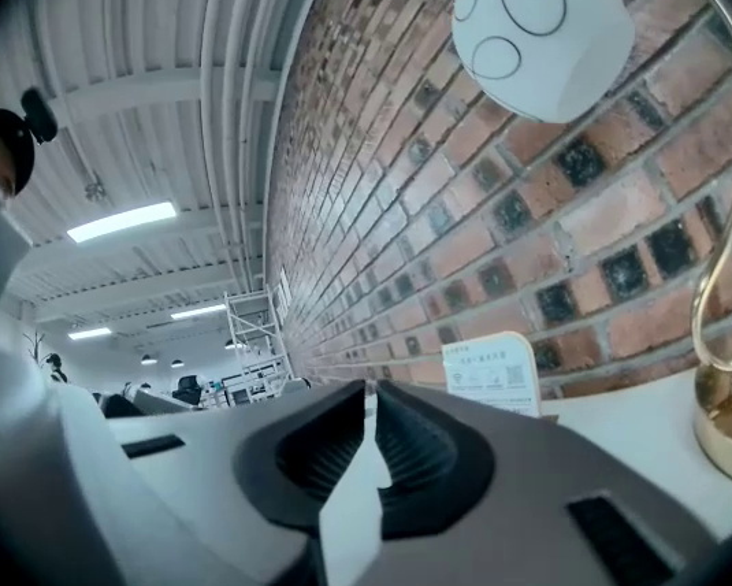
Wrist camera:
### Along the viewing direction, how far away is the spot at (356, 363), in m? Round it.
about 0.73 m

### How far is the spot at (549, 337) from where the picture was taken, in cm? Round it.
about 20 cm

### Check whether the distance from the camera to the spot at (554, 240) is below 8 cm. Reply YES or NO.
NO

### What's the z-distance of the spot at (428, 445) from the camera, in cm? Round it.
about 7 cm

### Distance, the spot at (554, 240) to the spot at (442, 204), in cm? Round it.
about 17 cm

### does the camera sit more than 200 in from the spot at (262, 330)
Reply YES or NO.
NO

